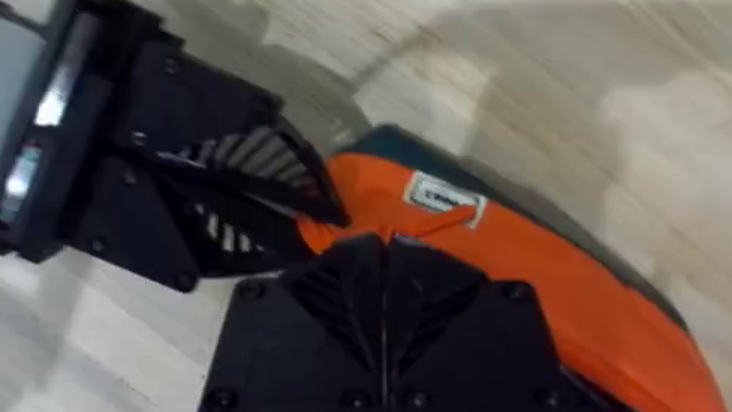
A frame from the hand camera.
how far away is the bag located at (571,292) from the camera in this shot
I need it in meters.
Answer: 0.248m
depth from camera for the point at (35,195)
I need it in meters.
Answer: 0.191m
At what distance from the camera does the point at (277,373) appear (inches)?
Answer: 4.6in
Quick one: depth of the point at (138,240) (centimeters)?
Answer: 21.3cm
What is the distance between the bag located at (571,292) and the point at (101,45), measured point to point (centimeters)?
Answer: 21.6cm
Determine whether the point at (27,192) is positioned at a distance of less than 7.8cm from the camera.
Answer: Nope
